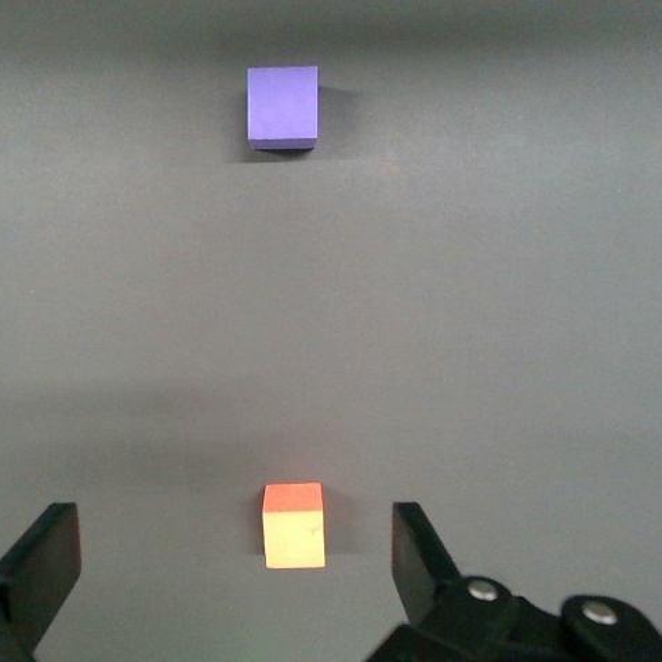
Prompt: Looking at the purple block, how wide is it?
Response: Around 6.0 centimetres across.

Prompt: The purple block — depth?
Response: Maybe 46.1 centimetres.

